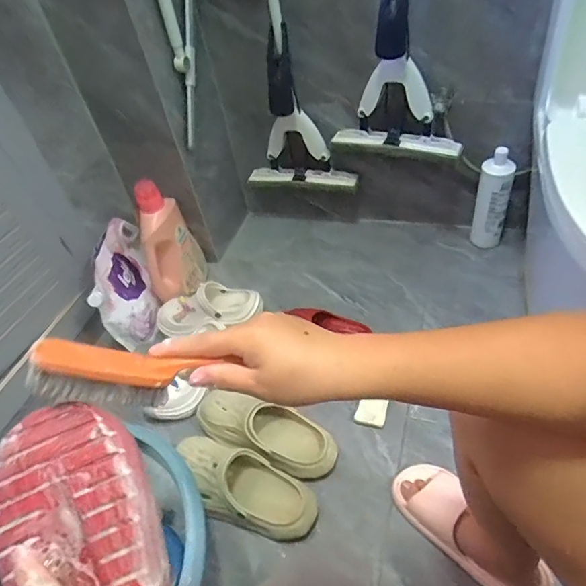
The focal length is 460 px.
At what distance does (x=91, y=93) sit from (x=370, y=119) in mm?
672

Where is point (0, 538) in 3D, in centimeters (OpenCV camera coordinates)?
(-18.8, 15.8, 29.8)

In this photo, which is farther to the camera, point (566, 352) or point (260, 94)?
point (260, 94)

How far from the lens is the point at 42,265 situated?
3.303 feet

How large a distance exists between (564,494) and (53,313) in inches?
39.42

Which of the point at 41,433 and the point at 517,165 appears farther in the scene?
the point at 517,165

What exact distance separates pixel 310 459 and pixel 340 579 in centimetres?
19.0

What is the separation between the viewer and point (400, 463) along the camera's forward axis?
0.880m

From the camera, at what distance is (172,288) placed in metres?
1.189

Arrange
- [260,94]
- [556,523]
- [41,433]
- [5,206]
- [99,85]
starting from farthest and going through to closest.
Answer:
[260,94] > [99,85] > [5,206] > [556,523] > [41,433]

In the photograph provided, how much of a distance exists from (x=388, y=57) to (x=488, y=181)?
37.2cm

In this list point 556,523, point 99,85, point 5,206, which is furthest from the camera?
point 99,85

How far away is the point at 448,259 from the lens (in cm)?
124.9

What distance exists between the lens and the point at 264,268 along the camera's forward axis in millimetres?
1329

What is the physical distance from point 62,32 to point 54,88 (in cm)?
12.4

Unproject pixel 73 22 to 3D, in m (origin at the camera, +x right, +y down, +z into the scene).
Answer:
(-0.463, -0.571, 0.979)

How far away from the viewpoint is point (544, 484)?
387 mm

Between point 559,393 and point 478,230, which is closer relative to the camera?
point 559,393

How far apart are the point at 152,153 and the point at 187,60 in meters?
0.236

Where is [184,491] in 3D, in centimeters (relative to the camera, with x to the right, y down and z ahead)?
(-16.8, 30.8, 71.9)

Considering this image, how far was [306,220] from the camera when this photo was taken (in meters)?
1.434

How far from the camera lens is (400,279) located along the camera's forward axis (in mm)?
1219

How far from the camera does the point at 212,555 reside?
0.798 metres
